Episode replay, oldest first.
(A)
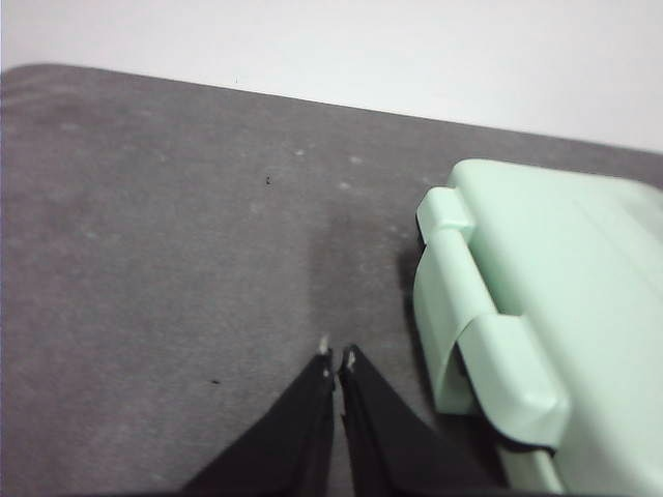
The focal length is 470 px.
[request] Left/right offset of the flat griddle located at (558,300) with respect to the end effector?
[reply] right by 9.7 centimetres
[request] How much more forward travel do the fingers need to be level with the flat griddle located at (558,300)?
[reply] around 8.5 centimetres
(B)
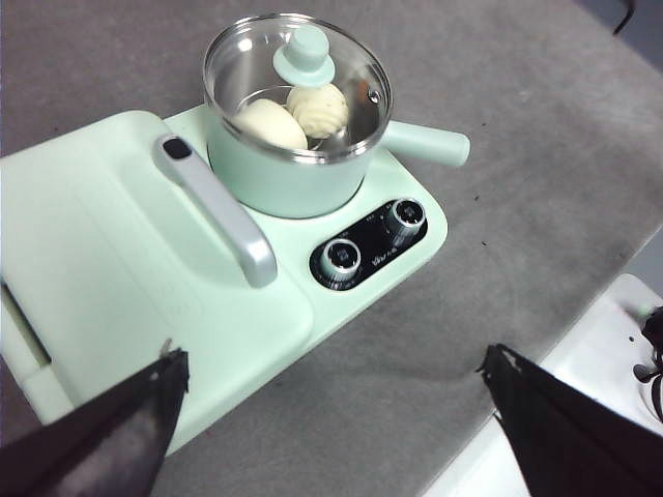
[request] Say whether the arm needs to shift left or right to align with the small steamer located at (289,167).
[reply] left
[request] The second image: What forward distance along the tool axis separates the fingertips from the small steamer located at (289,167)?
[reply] around 25.1 centimetres
